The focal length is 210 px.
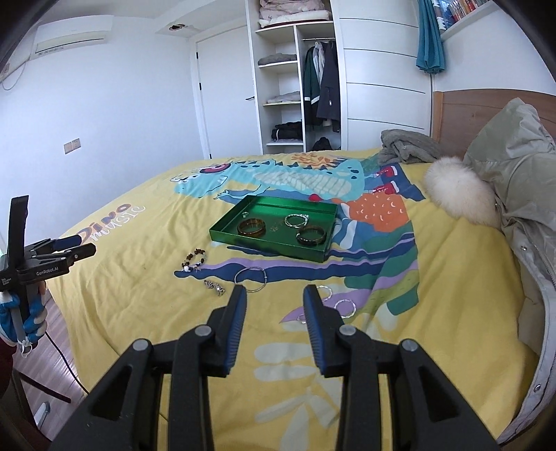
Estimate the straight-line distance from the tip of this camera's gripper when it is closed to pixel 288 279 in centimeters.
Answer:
30.0

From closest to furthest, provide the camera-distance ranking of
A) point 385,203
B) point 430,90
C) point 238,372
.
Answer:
point 238,372 < point 385,203 < point 430,90

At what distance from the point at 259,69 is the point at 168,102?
119.3 cm

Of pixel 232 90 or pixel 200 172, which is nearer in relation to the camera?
pixel 200 172

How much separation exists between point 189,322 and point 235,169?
34.62 inches

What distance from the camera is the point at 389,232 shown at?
0.454 metres

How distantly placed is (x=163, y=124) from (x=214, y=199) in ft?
6.298

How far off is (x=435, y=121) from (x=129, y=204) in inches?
74.18

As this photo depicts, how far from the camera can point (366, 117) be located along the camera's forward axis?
1349 millimetres

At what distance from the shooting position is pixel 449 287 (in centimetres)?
21.9

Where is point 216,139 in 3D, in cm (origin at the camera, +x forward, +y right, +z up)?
(254.0, -77.3, 124.1)

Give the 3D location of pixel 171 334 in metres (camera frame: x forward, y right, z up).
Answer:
(0.326, -0.190, -0.185)

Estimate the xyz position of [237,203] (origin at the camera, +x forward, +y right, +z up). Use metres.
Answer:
(0.658, -0.116, 0.095)

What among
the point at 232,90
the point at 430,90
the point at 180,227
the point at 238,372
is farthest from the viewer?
the point at 232,90

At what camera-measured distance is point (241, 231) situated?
0.562 m

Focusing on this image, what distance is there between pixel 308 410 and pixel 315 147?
76.96 inches

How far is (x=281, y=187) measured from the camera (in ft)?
2.618

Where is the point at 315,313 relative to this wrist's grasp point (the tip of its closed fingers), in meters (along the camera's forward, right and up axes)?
(-0.041, 0.017, 0.001)

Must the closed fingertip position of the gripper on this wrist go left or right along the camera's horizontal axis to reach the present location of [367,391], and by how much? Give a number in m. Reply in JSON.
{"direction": "right", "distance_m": 0.026}

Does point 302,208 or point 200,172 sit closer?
point 302,208

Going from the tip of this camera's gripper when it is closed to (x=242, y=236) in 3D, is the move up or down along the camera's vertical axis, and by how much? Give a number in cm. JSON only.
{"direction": "up", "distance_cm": 2.9}

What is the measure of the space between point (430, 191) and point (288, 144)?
1542mm

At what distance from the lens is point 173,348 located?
0.214 feet

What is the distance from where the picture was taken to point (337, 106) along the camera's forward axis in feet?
4.600

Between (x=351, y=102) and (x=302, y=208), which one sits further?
(x=351, y=102)

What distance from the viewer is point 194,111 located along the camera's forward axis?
2.338 meters

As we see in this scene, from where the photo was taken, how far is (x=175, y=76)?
185.2 cm
